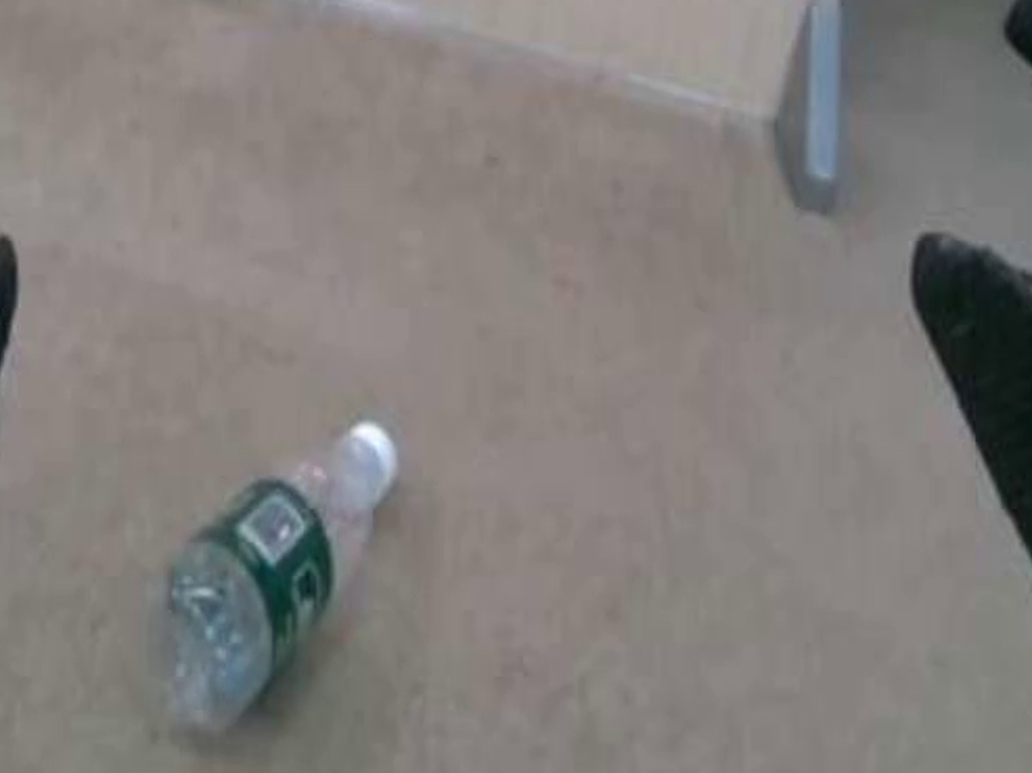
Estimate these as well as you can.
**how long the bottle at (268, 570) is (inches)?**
6.5 in

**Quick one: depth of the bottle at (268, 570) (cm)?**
43.5 cm

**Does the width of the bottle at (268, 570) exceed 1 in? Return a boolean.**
true

